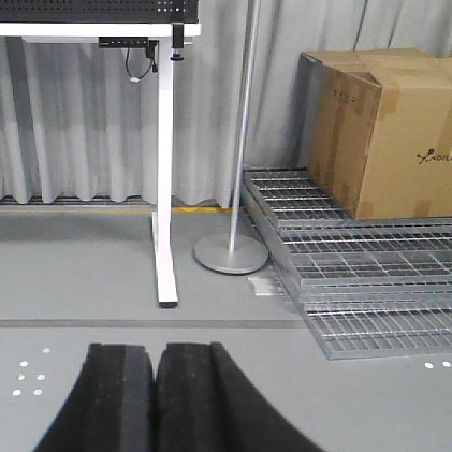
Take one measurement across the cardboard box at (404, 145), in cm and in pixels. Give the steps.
Real size ~ 52.7 cm
Edges: (404, 57), (404, 217)
Size in pixels = 217 - 57 = 160 px
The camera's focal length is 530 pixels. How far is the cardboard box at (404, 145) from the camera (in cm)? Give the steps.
Distance from the camera = focal length * real size / size in pixels = 530 * 52.7 / 160 = 174.6 cm
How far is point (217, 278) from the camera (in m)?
1.869
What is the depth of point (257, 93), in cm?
227.2
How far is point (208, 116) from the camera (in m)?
2.183
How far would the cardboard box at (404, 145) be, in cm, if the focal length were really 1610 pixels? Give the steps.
Distance from the camera = focal length * real size / size in pixels = 1610 * 52.7 / 160 = 530.3 cm
